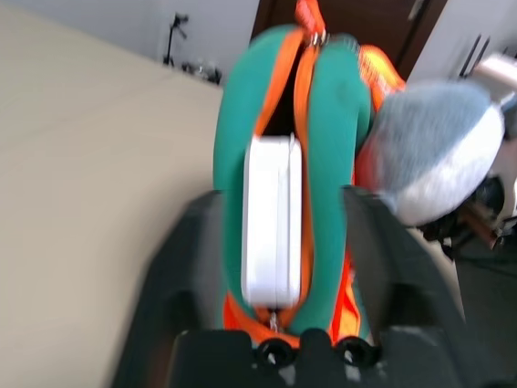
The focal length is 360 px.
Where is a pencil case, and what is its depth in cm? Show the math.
Location: (330, 167)
Edges: (214, 163), (352, 172)
Span in pixels = sqrt((352 - 214)^2 + (172 - 163)^2) = 138 px
True span ≈ 7.5 cm
Depth = focal length * true span / span in pixels = 360 * 7.5 / 138 = 19.6 cm
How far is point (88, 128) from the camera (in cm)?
52.1
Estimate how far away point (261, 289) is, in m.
0.183
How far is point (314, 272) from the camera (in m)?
0.194
